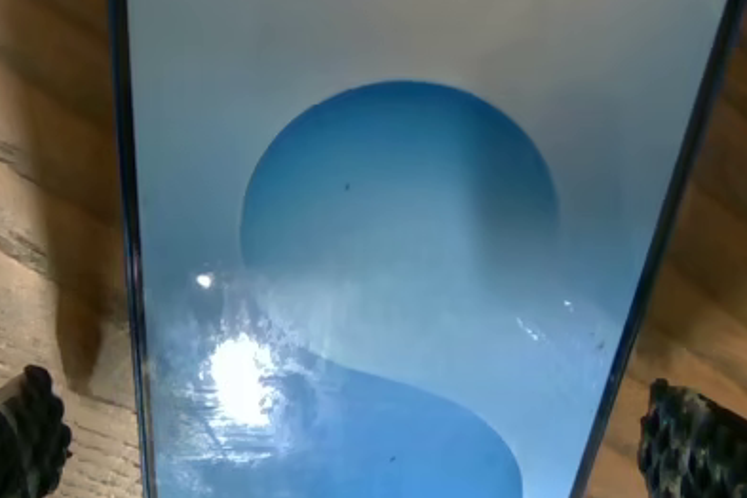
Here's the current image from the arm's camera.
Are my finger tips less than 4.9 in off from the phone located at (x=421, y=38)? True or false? true
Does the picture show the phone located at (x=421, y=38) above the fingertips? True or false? true
